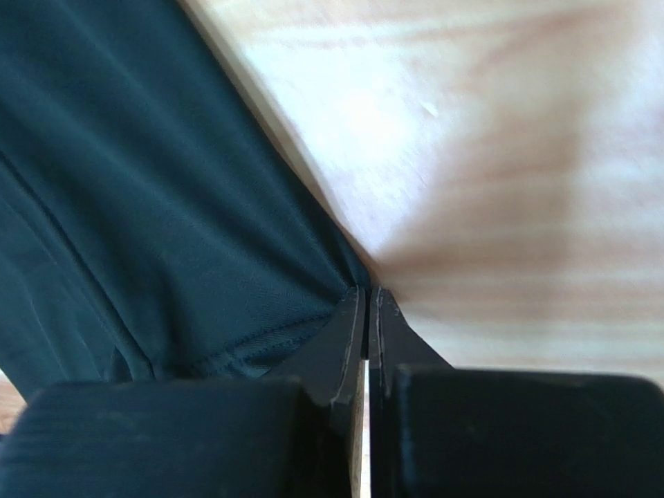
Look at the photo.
How much farther than point <604, 188> is point <92, 59> from the camera in cm? Digits only. -> 4.9
Estimate, in the real 3D scene, the distance from point <45, 346> to point <604, 188>. Measure in cm. Digits only. -> 27.0
Can you tell me whether point <45, 346> or point <624, 70> is closer to the camera? -> point <624, 70>
Looking at this photo, what's the depth of point <622, 229> in cm? Digits only. -> 11.3
Any idea how far point <247, 192> is from point <92, 59> in cm? Digits only. -> 7.2
